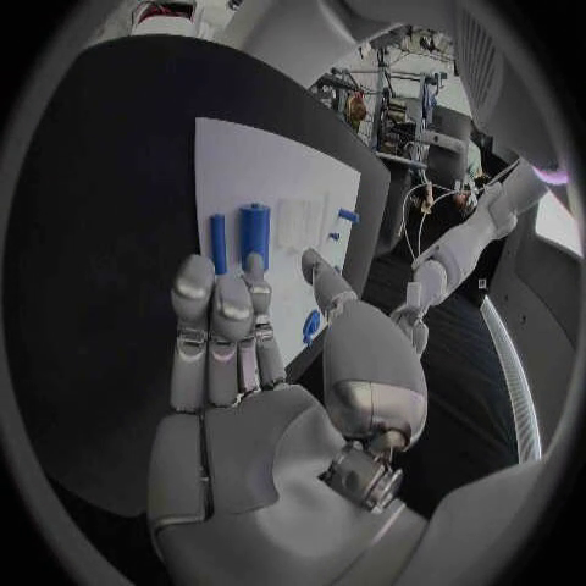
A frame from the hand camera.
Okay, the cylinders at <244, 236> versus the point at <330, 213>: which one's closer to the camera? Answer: The cylinders at <244, 236>.
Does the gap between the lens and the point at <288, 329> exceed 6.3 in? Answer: Yes.
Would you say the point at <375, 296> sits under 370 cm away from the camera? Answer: Yes.
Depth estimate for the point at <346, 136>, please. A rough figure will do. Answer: 25 cm.
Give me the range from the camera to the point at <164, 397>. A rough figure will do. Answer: 17 cm.
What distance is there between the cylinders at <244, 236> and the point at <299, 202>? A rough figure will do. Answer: 11 cm.
